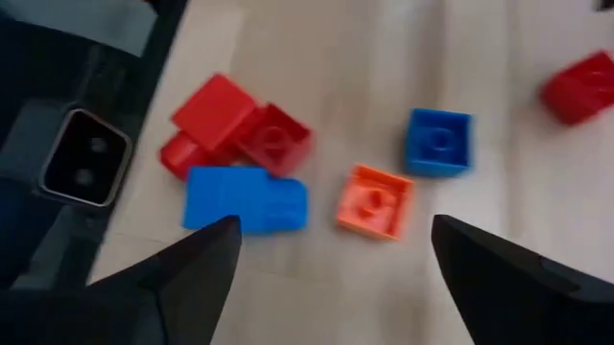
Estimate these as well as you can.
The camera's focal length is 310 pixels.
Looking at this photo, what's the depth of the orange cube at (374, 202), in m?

The orange cube at (374, 202) sits about 0.160 m away.

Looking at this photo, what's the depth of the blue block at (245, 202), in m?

The blue block at (245, 202) sits about 0.149 m away.

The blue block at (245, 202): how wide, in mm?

Probably around 32 mm.

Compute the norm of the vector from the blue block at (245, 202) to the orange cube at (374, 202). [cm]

That's roughly 6.5 cm.

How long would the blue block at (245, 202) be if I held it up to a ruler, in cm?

Looks like 6.0 cm.

